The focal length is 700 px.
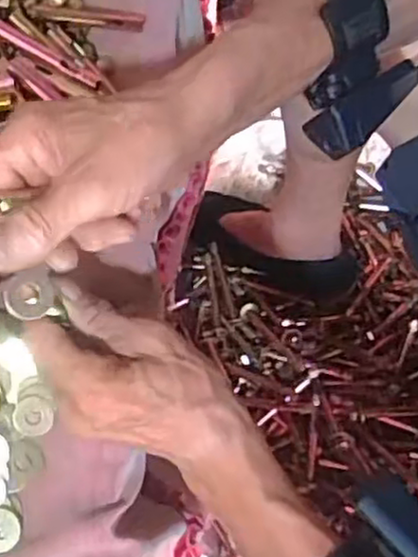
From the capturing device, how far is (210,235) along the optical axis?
0.92 m

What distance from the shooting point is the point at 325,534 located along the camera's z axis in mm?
368

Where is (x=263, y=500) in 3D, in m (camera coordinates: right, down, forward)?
(0.027, 0.116, 0.372)

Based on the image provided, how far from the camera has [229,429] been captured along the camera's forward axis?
38.2 centimetres

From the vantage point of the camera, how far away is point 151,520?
0.50 m

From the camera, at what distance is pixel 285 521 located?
369mm

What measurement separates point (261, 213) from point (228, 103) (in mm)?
523

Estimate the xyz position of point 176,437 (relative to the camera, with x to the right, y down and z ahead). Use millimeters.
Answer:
(-19, 87, 385)

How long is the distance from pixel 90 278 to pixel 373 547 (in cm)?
22.6

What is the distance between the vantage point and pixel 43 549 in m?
0.40

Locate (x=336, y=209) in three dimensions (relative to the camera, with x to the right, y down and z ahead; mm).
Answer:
(130, -72, 747)

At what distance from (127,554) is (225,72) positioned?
28.3 centimetres

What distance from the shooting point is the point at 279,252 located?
0.82 metres

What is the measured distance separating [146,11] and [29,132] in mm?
221

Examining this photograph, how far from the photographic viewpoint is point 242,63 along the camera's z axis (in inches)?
13.93

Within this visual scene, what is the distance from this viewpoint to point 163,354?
0.38m

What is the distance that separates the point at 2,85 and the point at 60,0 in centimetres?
10.0
